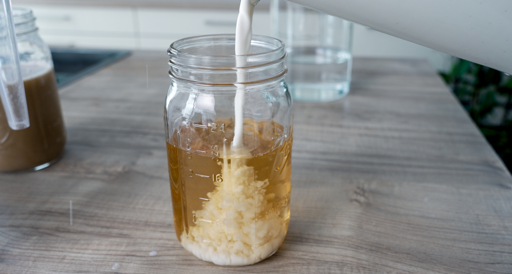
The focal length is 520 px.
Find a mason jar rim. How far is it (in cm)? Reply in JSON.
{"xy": [222, 61], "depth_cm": 36.8}
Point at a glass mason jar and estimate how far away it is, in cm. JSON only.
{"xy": [209, 155], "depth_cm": 38.6}
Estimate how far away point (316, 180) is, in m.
0.528
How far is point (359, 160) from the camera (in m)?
0.567
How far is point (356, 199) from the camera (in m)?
0.494
